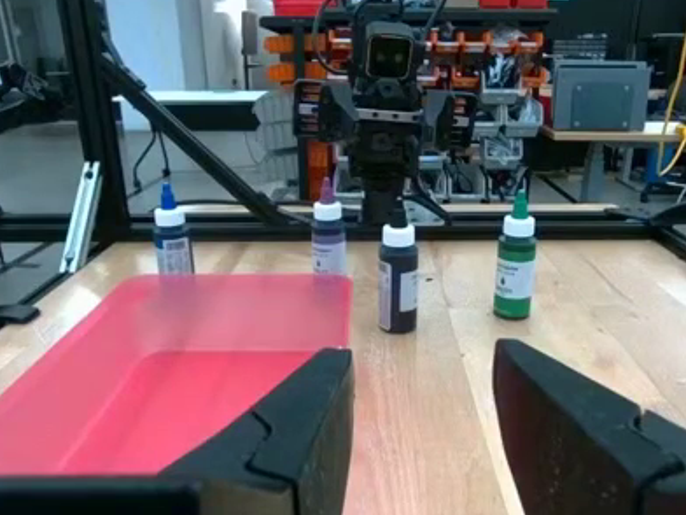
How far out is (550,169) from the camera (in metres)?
2.301

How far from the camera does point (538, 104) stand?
2151mm

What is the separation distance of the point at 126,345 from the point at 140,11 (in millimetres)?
4324

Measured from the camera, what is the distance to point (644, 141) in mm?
2065

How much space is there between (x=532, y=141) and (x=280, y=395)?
237.4 centimetres

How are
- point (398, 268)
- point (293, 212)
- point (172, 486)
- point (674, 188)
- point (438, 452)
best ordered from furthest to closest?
point (674, 188)
point (293, 212)
point (398, 268)
point (438, 452)
point (172, 486)

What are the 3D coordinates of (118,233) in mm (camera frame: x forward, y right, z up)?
(761, -296, 31)

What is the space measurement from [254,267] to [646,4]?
368.8 cm

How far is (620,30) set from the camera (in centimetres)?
341.6

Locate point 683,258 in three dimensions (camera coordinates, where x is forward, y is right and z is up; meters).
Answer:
(0.653, 0.406, -0.001)

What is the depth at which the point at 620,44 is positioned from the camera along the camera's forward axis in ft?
11.290

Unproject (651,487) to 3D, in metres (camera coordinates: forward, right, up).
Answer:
(0.056, 0.032, -0.024)

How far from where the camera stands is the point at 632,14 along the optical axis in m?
3.379

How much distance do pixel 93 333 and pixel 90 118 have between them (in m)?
0.414

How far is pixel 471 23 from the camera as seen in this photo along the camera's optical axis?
7.071ft

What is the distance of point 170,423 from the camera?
0.387 m

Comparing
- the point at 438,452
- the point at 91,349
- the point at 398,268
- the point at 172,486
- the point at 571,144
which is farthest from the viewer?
the point at 571,144

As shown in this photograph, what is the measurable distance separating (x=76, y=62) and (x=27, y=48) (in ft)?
12.957

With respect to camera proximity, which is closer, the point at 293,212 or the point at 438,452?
the point at 438,452

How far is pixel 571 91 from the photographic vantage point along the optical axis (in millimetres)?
2078

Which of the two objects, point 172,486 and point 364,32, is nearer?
point 172,486

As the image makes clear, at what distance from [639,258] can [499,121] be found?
1579 mm

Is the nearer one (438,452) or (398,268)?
(438,452)
